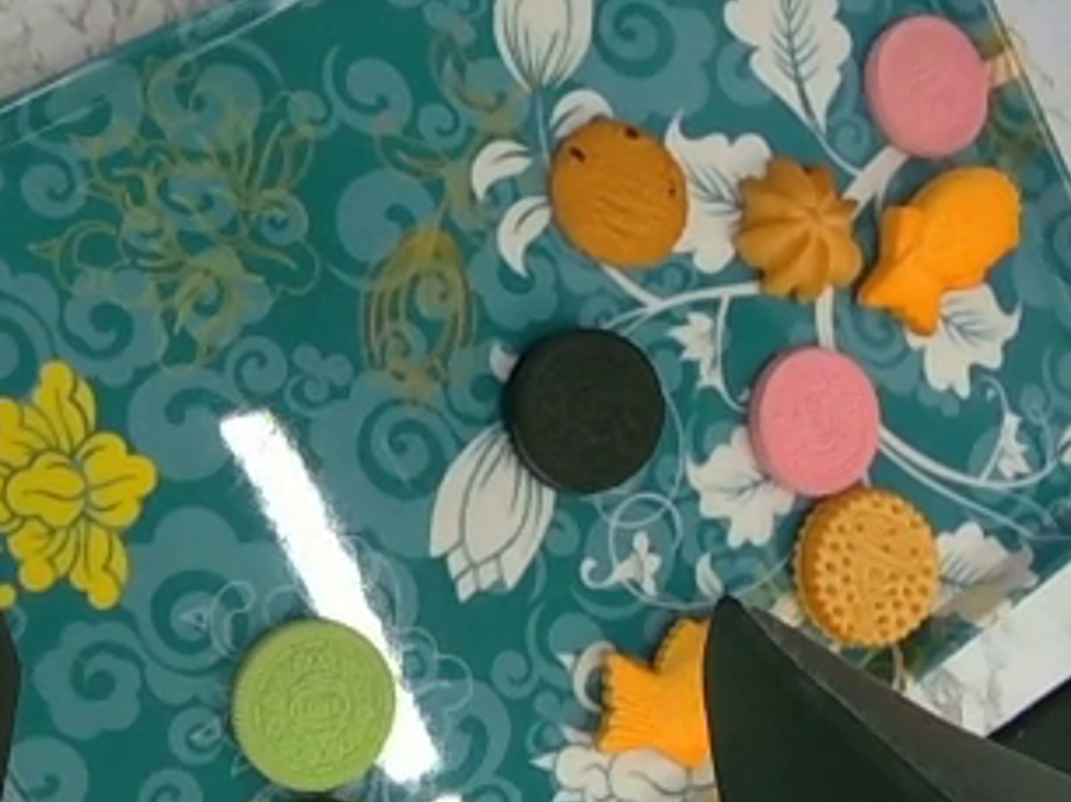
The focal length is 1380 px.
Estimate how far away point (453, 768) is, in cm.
37.6
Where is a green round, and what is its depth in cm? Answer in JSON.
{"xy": [313, 702], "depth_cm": 35.5}
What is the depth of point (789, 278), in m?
0.41
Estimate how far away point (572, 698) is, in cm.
38.8
